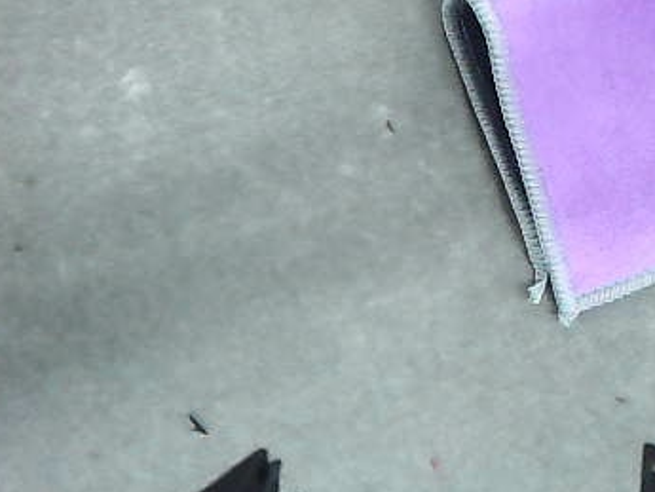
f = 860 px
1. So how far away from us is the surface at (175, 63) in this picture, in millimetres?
Approximately 292 millimetres
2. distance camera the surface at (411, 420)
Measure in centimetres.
Approximately 28 centimetres
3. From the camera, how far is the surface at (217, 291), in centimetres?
Approximately 28 centimetres
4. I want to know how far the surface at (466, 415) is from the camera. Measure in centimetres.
Approximately 28 centimetres
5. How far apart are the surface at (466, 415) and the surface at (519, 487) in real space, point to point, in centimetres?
Approximately 3 centimetres
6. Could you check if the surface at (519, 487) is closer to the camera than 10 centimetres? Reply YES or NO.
NO
